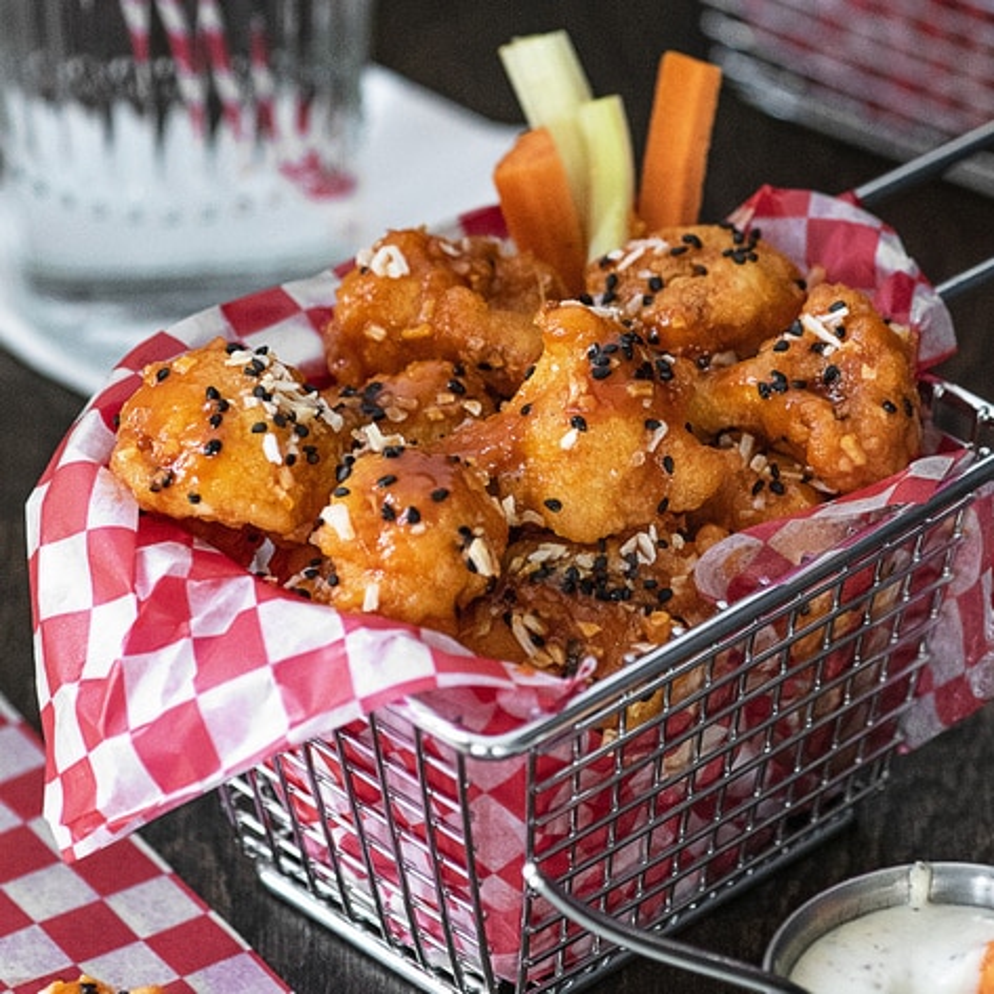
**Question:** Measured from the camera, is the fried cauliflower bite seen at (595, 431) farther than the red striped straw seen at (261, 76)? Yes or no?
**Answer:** No

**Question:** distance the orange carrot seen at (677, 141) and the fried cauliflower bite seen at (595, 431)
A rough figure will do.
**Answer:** 13 centimeters

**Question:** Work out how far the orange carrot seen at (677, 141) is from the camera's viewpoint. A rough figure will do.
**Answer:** 69 centimeters

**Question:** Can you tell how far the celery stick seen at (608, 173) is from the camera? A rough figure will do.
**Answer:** 69 centimeters

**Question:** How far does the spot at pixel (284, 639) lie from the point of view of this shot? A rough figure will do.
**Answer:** 56 centimeters

